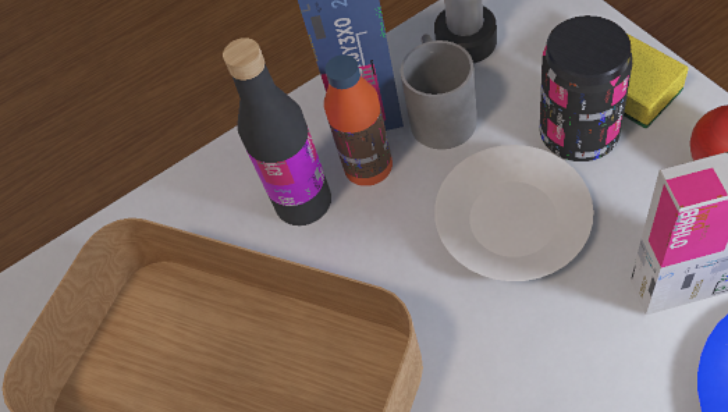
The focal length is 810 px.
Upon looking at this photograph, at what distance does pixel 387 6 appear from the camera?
2.261 metres

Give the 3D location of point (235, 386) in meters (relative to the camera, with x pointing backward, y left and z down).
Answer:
(-0.757, 0.115, 0.162)

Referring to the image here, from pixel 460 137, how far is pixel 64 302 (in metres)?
0.410

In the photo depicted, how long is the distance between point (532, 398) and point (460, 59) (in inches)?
13.42

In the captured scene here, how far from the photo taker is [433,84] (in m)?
0.873

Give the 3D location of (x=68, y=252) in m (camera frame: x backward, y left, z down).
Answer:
(-0.865, 0.302, 0.047)

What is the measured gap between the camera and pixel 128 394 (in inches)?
30.32

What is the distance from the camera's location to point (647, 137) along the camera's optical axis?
2.712 ft

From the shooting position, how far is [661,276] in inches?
26.13

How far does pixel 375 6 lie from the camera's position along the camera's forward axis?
2.378 feet

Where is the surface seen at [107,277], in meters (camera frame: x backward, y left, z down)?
(-0.804, 0.244, 0.068)

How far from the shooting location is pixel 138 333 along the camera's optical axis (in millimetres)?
801

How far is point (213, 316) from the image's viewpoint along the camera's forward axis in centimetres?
79.7

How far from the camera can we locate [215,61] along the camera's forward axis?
2.249 metres
